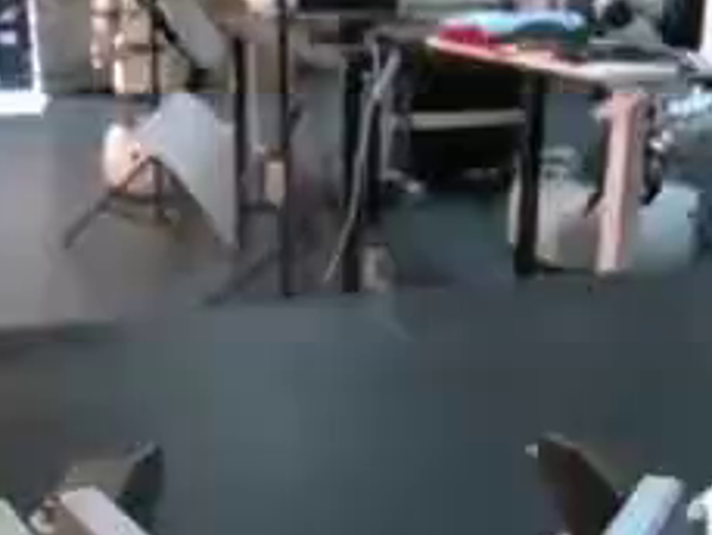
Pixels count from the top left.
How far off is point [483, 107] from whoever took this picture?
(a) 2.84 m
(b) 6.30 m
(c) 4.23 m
(c) 4.23 m
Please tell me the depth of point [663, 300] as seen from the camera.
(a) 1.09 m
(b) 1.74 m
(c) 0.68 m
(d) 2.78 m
(c) 0.68 m
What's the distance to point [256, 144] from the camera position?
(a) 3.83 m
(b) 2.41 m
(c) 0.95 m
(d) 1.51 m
(a) 3.83 m
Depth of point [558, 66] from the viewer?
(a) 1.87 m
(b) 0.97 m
(a) 1.87 m
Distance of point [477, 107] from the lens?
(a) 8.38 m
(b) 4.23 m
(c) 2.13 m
(b) 4.23 m
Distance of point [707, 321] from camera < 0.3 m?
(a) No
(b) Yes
(a) No
